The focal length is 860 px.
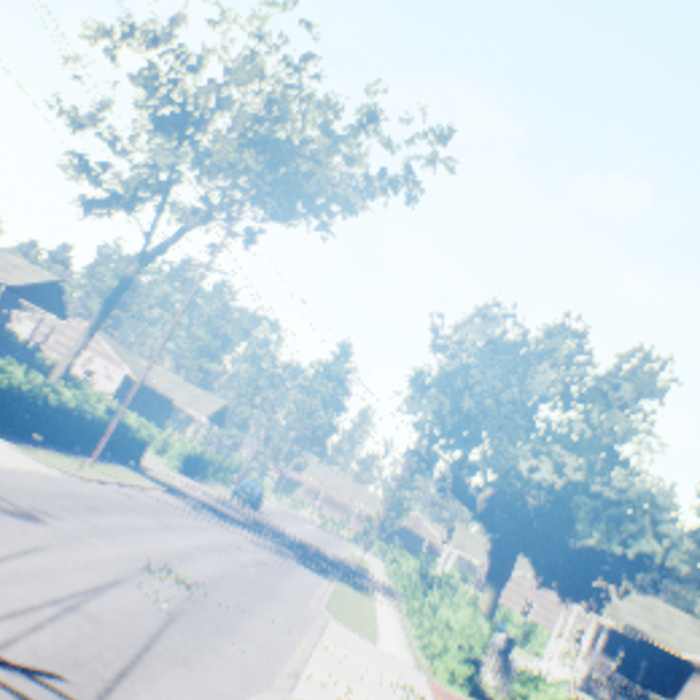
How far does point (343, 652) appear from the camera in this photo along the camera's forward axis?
72.4ft

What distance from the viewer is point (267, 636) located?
1928 centimetres

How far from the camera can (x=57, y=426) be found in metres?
34.8

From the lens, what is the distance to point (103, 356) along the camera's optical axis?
7271cm

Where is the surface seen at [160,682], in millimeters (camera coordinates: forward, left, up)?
(12322, 2509, -4363)

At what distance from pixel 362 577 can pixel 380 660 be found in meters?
28.5

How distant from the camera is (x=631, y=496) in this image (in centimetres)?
3118

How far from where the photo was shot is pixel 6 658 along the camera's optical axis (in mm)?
10222

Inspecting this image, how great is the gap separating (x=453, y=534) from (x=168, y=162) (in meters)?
54.2

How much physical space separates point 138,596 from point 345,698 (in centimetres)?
434

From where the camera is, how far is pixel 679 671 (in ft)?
158

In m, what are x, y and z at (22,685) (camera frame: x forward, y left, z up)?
(9.71, 3.41, -3.44)

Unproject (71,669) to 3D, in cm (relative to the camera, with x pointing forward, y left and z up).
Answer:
(1099, 329, -372)

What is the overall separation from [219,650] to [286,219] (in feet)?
101

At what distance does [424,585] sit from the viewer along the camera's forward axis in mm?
39020

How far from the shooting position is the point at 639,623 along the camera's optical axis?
156 ft
